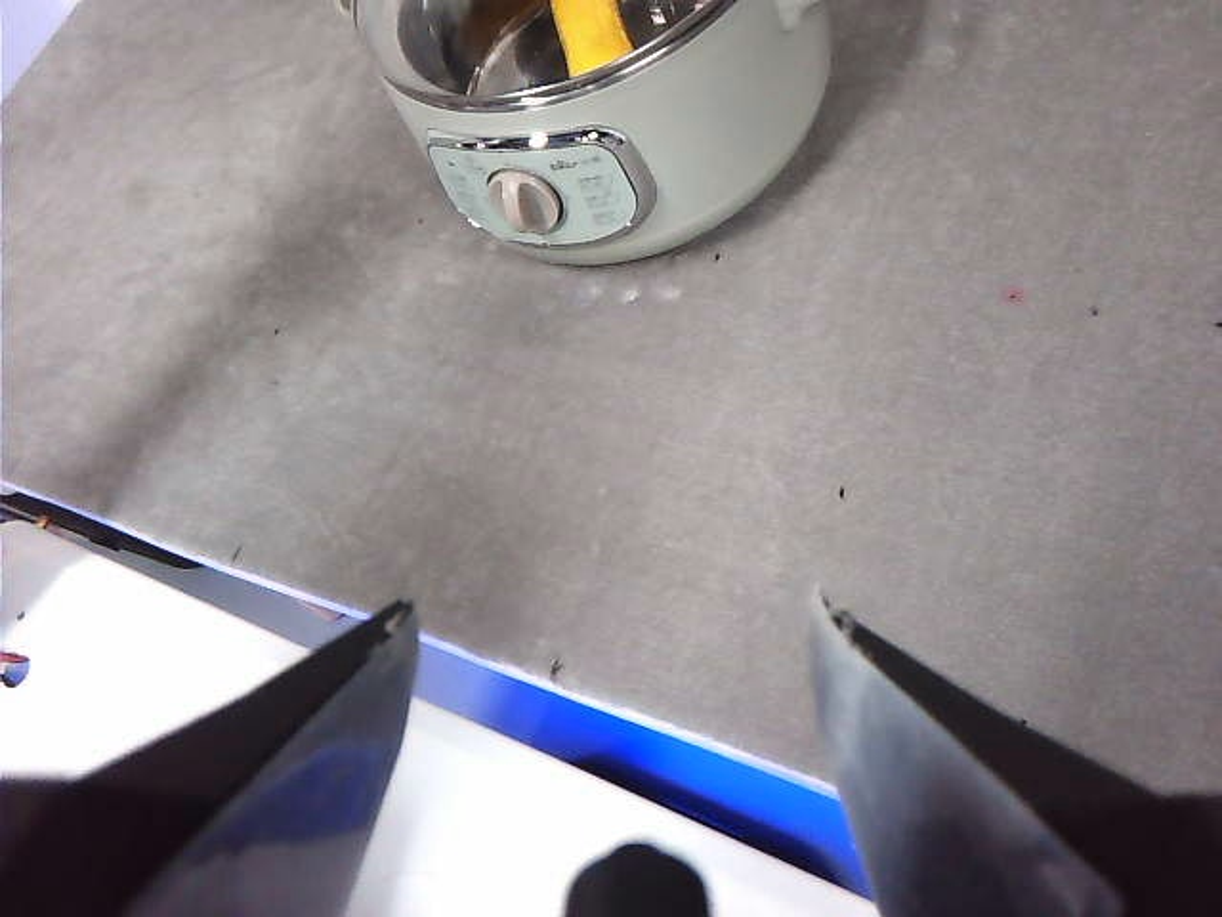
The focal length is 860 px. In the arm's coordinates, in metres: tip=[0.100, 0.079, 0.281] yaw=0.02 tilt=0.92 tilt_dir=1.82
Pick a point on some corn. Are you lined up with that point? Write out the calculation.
Corn: pixel (589, 31)
Going straight down, the gripper lands at: (813, 846)
Gap right in the image ≈ -0.074 m
Gap up in the image ≈ 0.405 m
Image right, in the arm's axes = (cos(yaw), sin(yaw)) = (cos(0.02), sin(0.02)) = (1.000, 0.020)
Image up, in the arm's axes = (-sin(yaw), cos(yaw)) = (-0.020, 1.000)
Move = gap right · image right + gap up · image up = -0.074 · (1.000, 0.020) + 0.405 · (-0.020, 1.000) = (-0.082, 0.404) m
New position = tip + move = (0.100, 0.079) + (-0.082, 0.404) = (0.018, 0.483) m
Length of the move = √((-0.082)² + 0.404²) = 0.412 m
Lined up (within 0.02 m)? 0.412 ≥ 0.02, so no
